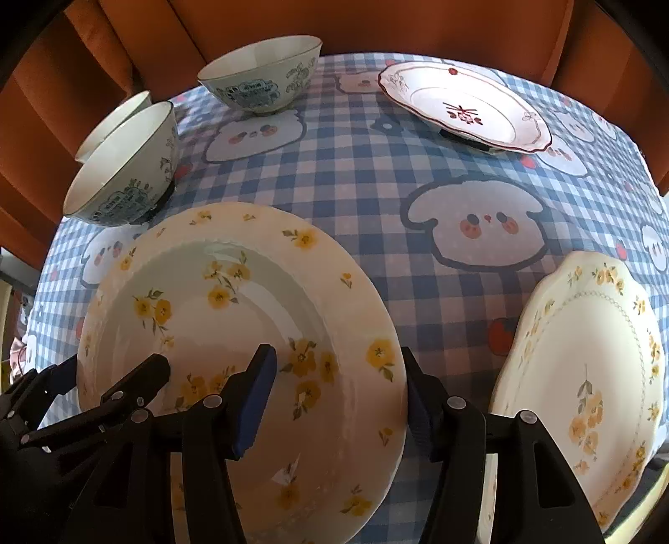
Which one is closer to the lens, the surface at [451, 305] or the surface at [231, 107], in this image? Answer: The surface at [451, 305].
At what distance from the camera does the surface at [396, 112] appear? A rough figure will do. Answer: Roughly 20 centimeters.
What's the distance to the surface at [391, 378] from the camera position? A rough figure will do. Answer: Roughly 9 centimeters.
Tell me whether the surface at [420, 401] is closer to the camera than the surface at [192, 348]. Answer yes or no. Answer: Yes.
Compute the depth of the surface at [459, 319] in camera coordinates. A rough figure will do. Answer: Roughly 13 centimeters.
